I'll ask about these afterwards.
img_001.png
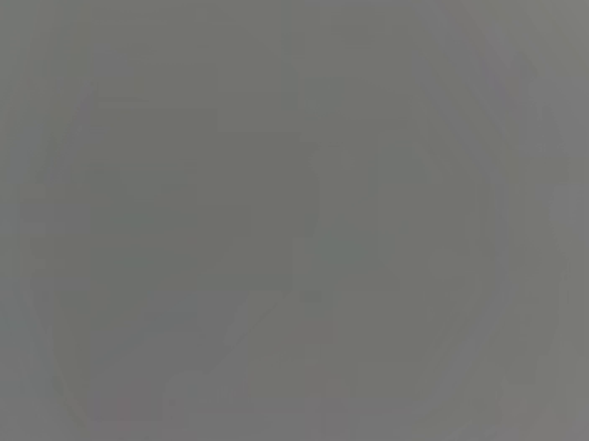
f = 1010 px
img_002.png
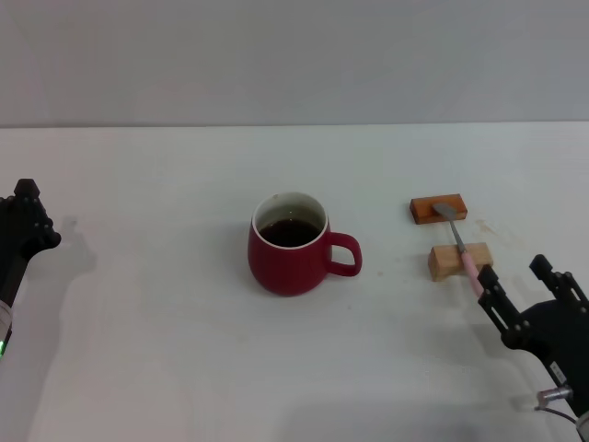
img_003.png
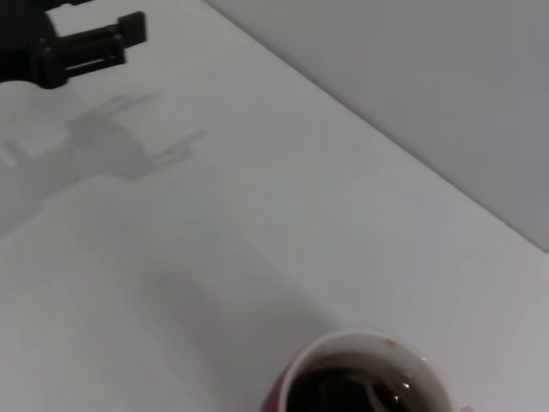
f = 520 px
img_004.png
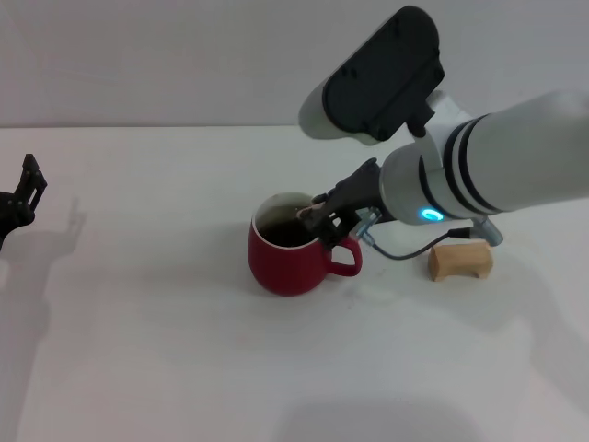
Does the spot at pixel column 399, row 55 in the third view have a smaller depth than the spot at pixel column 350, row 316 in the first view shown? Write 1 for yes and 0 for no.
1
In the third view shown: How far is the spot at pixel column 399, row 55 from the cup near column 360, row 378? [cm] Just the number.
25.9
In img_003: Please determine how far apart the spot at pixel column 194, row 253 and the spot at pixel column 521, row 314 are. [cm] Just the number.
23.4
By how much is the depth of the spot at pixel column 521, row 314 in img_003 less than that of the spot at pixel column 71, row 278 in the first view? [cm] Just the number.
15.0
